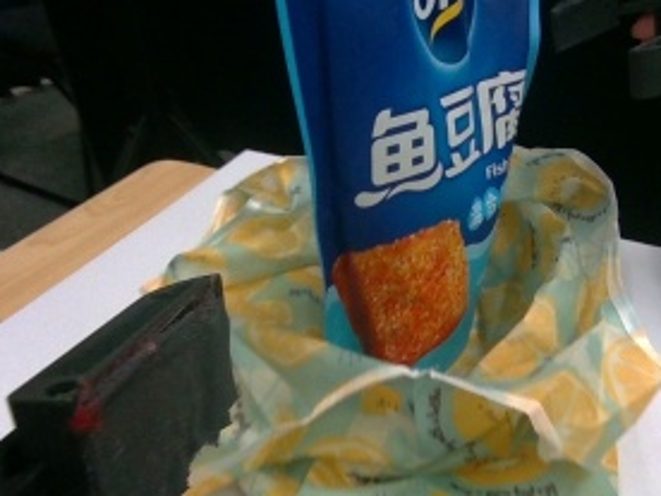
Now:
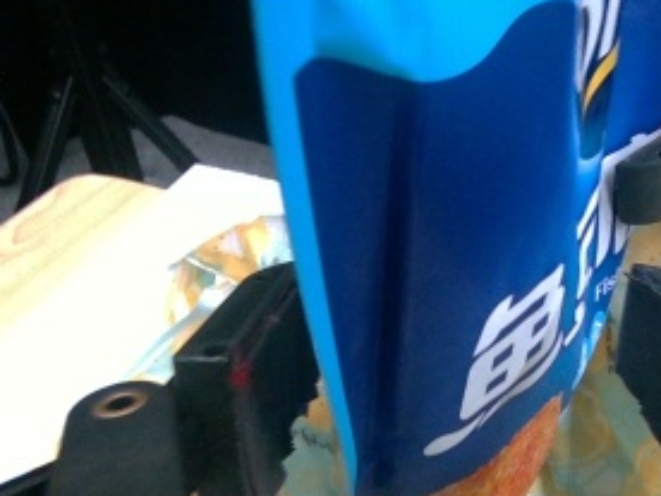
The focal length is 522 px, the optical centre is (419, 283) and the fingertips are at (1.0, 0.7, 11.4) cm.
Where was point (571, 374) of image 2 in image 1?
[464, 211]
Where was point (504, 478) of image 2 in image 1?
[419, 267]
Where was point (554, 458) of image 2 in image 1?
[486, 320]
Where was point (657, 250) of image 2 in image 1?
[559, 175]
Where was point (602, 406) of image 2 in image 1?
[526, 296]
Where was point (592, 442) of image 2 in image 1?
[515, 312]
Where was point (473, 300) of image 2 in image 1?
[366, 96]
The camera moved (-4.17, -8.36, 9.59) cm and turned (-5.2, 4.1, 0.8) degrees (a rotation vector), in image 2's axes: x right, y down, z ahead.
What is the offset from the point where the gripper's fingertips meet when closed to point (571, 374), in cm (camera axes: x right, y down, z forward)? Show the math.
Match in image 1: (464, 211)
Lens distortion: small
Without the rotation = (464, 211) rotated by (5.2, -4.1, -0.8) degrees = (426, 162)
Parallax in y = 162 - 374 = -212 px
Pixels from centre = 162 - 283 = -121 px
Depth = (focal length * move down - pixels from centre * move ahead) / parallax = (522 * (-8.36) - (-121) * 9.59) / (-212) = (-4363.92 - (-1160.39)) / (-212) = -3203.53 / (-212) = 15.1 cm
Right of the camera = (x - centre x) * depth / focal length = (571 - 419) * 15.1 / 522 = 4.4 cm
Down from the camera = (y - centre y) * depth / focal length = (374 - 283) * 15.1 / 522 = 2.6 cm
Offset = (right, down, depth) - fingertips = (4.4, 2.6, 15.1) - (1.0, 0.7, 11.4) = (3.4, 1.9, 3.7) cm
Between the fingers? no
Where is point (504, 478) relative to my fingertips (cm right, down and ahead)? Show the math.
Match in image 1: (419, 267)
Lens distortion: small
Without the rotation = (419, 267) rotated by (5.2, -4.1, -0.8) degrees = (381, 219)
Parallax in y = 219 - 478 = -259 px
Pixels from centre = 219 - 283 = -64 px
Depth = (focal length * move down - pixels from centre * move ahead) / parallax = (522 * (-8.36) - (-64) * 9.59) / (-259) = (-4363.92 - (-613.76)) / (-259) = -3750.16 / (-259) = 14.5 cm
Right of the camera = (x - centre x) * depth / focal length = (504 - 419) * 14.5 / 522 = 2.4 cm
Down from the camera = (y - centre y) * depth / focal length = (478 - 283) * 14.5 / 522 = 5.4 cm
Offset = (right, down, depth) - fingertips = (2.4, 5.4, 14.5) - (1.0, 0.7, 11.4) = (1.4, 4.7, 3.1) cm
Between the fingers? no
